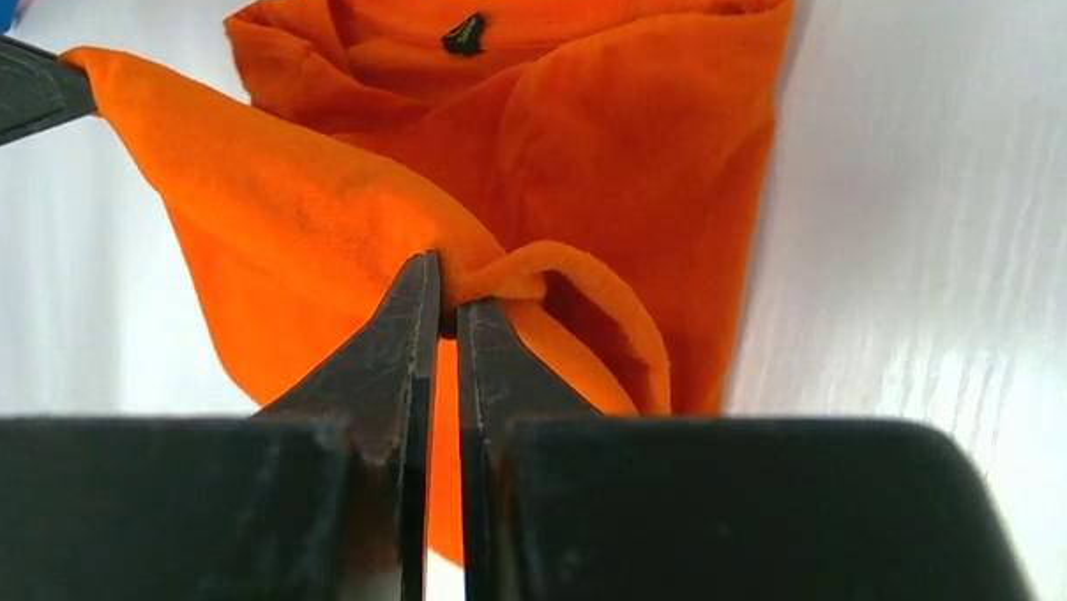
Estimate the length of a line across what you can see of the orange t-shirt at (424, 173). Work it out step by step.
Actual span ≈ 18.2 cm
Edge pixels: (140, 165), (760, 184)
Span in the image = √((760 − 140)² + (184 − 165)²) = 620 px
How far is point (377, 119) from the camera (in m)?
0.312
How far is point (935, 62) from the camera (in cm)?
19.4
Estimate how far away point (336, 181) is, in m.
0.178
